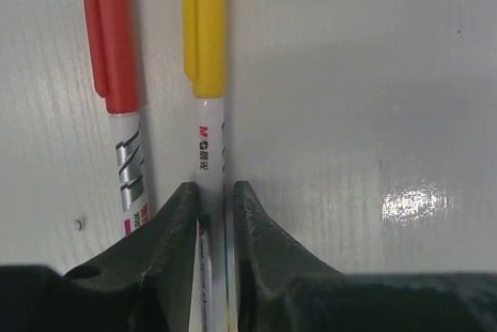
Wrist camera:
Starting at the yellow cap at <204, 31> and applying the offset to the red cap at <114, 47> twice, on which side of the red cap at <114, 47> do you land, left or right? Left
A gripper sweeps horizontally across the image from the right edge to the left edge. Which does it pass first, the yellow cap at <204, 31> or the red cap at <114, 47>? The yellow cap
